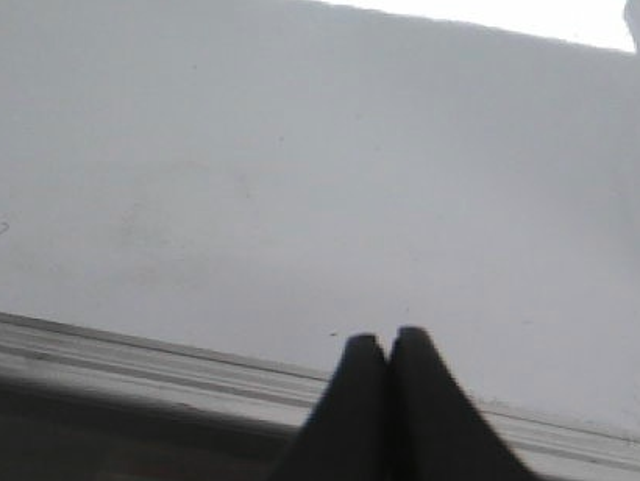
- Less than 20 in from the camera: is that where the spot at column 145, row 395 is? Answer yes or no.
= yes
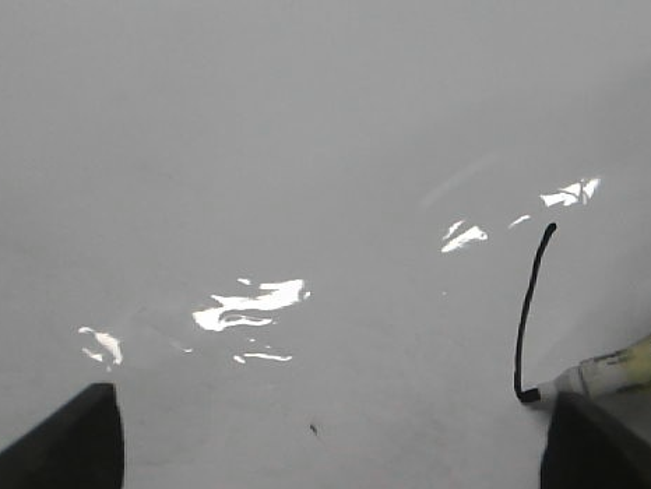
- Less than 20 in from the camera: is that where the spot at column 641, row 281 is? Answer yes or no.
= yes
